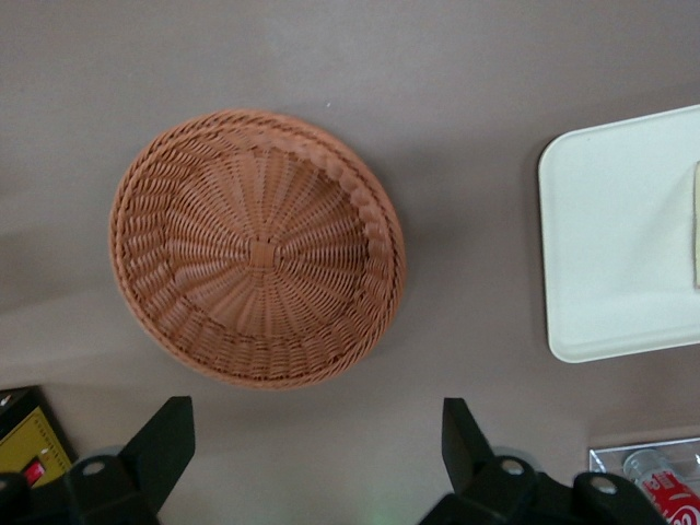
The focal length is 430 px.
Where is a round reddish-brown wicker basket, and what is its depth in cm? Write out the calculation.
Position in the image: (256, 241)
Edges: (152, 143), (364, 355)
Span in the image = sqrt((364 - 152)^2 + (355 - 143)^2) = 300 px
Real span ≈ 28.8 cm
Depth = focal length * real span / span in the image = 430 * 28.8 / 300 = 41.3 cm
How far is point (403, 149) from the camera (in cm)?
42.4
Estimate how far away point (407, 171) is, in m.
0.432
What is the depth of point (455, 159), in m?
0.426
